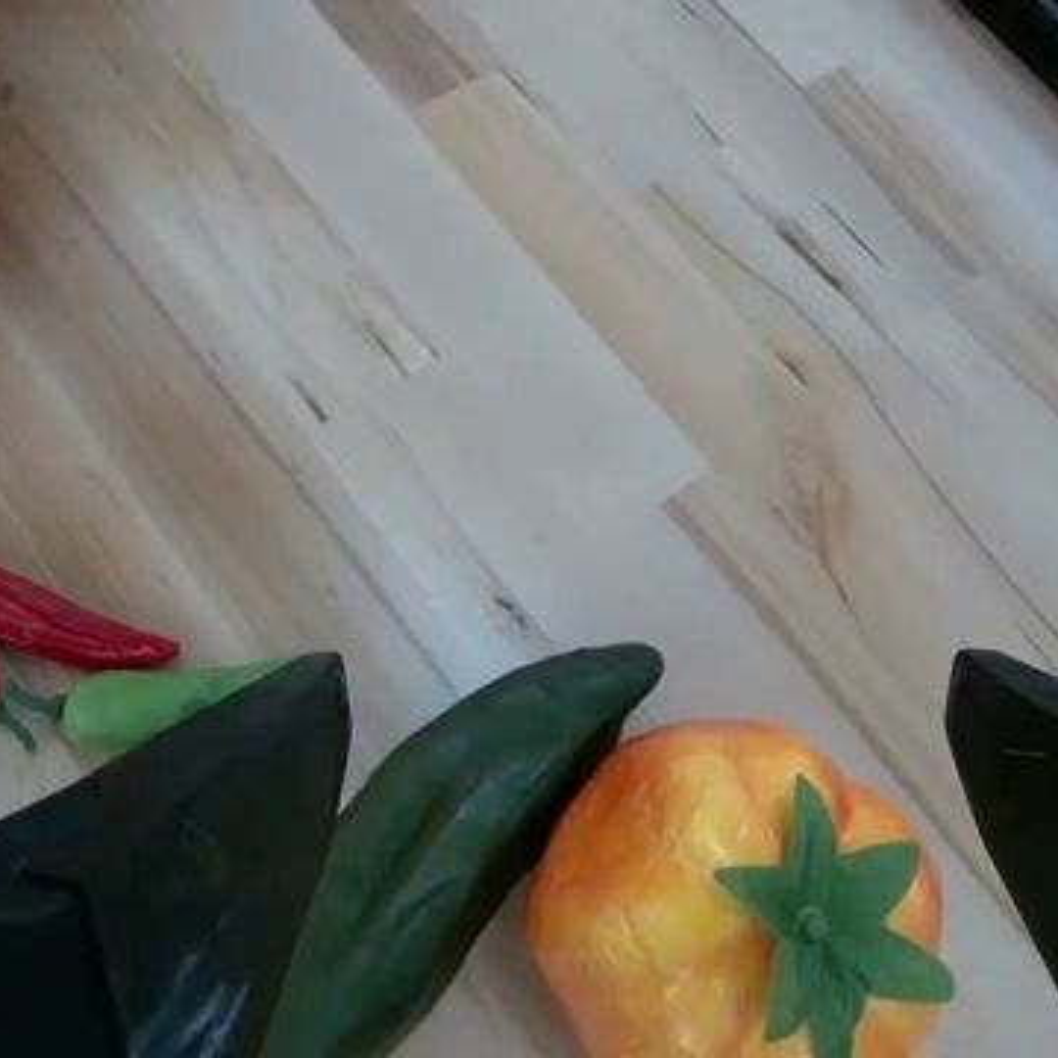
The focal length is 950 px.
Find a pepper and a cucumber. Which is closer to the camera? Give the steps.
Pepper: pixel (745, 889), depth ≈ 16.6 cm
Cucumber: pixel (456, 824), depth ≈ 19.8 cm
Depths: 16.6 < 19.8
Closer to the camera: pepper
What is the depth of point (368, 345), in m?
0.267
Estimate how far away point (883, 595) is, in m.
0.270
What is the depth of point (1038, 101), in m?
0.364
